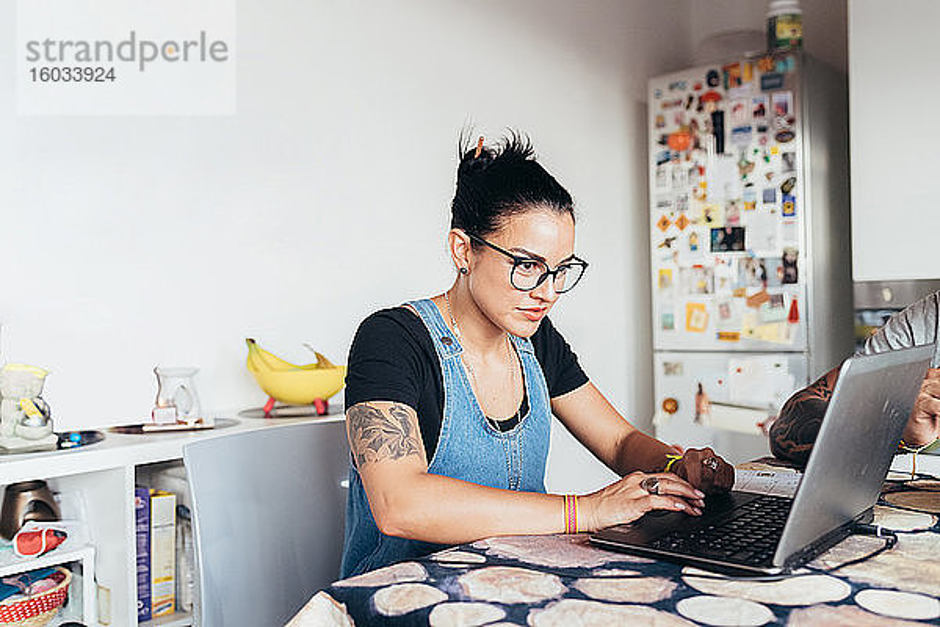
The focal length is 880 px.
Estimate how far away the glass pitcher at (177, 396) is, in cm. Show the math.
Endpoints: (177, 366), (177, 425)
Actual size ≈ 14.7 cm
Apparent size = 425 − 366 = 59 px
Distance = focal length × actual size ÷ apparent size = 880 × 14.7 ÷ 59 = 219.3 cm
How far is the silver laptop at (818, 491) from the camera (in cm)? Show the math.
Endpoints: (631, 552), (930, 347)
Actual size ≈ 40.6 cm
Apparent size = √((930 − 631)² + (552 − 347)²) = 363 px
Distance = focal length × actual size ÷ apparent size = 880 × 40.6 ÷ 363 = 98.4 cm
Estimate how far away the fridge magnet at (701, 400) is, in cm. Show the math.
Endpoints: (699, 381), (699, 423)
Actual size ≈ 15.8 cm
Apparent size = 423 − 381 = 42 px
Distance = focal length × actual size ÷ apparent size = 880 × 15.8 ÷ 42 = 331.0 cm
